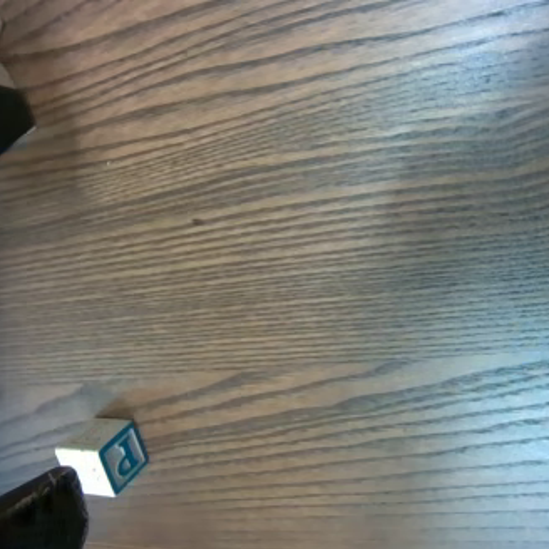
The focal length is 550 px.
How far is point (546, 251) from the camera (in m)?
0.20
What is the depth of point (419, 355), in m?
0.23
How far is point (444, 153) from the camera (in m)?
0.19
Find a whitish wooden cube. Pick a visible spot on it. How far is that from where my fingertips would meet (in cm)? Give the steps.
Where the fingertips would meet: at (342, 498), depth ≈ 9.5 cm
Whitish wooden cube: at (104, 452), depth ≈ 27.9 cm
Forward = object depth − fingertip depth = 27.9 − 9.5 = 18.4 cm
Right of the fingertips ≈ -12.3 cm
Down from the fingertips ≈ 4.5 cm
Total distance = √(forward² + right² + down²) = √(18.4² + (-12.3)² + 4.5²) = 22.6 cm
